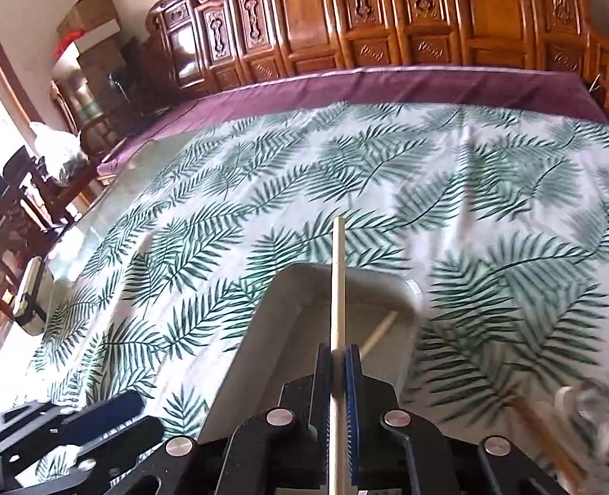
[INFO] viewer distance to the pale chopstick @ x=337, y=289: 0.135 meters
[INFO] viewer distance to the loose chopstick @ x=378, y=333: 0.253 meters
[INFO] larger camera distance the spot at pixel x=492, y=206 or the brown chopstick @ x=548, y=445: the spot at pixel x=492, y=206
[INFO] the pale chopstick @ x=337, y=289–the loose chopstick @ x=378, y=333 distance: 0.138 meters
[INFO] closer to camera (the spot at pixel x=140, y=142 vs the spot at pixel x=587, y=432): the spot at pixel x=587, y=432
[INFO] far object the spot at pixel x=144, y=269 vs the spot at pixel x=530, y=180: the spot at pixel x=144, y=269
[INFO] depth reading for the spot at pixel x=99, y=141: 1.403 meters
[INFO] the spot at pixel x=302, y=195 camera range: 0.421 meters
